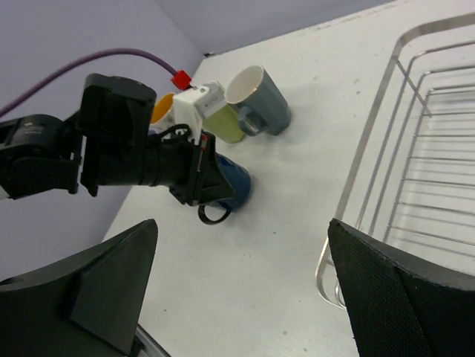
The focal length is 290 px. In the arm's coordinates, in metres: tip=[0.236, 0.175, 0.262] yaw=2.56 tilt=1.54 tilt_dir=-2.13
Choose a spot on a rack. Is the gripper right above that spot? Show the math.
Rack: at (408, 195)
Where the gripper would land: (386, 314)
Offset right in the image ≈ 0.063 m
Offset up in the image ≈ 0.124 m
Image right, in the arm's axes = (cos(yaw), sin(yaw)) = (cos(2.56), sin(2.56)) = (-0.836, 0.549)
Image up, in the arm's axes = (-sin(yaw), cos(yaw)) = (-0.549, -0.836)
Move = offset right × image right + offset up × image up = 0.063 × (-0.836, 0.549) + 0.124 × (-0.549, -0.836) = (-0.121, -0.069) m
Target = tip + move = (0.236, 0.175) + (-0.121, -0.069) = (0.115, 0.106) m
Distance to move = √((-0.121)² + (-0.069)²) = 0.139 m
Lined up (within 0.02 m)? 0.139 ≥ 0.02, so no
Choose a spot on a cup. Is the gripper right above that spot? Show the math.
Cup: at (253, 93)
Where the gripper would land: (386, 314)
Offset right in the image ≈ -0.073 m
Offset up in the image ≈ 0.308 m
Image right, in the arm's axes = (cos(yaw), sin(yaw)) = (cos(2.56), sin(2.56)) = (-0.836, 0.549)
Image up, in the arm's axes = (-sin(yaw), cos(yaw)) = (-0.549, -0.836)
Move = offset right × image right + offset up × image up = -0.073 × (-0.836, 0.549) + 0.308 × (-0.549, -0.836) = (-0.108, -0.298) m
Target = tip + move = (0.236, 0.175) + (-0.108, -0.298) = (0.128, -0.123) m
Distance to move = √((-0.108)² + (-0.298)²) = 0.317 m
Lined up (within 0.02 m)? 0.317 ≥ 0.02, so no
